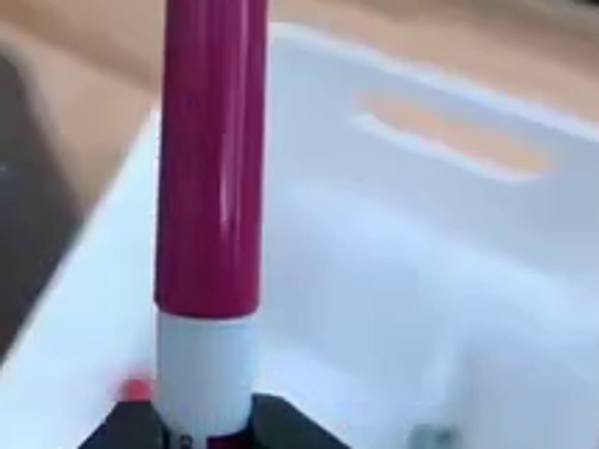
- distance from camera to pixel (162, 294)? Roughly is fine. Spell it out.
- ninety-four millimetres
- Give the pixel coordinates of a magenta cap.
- (210, 85)
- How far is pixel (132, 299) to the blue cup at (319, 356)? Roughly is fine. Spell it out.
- blue cup not found
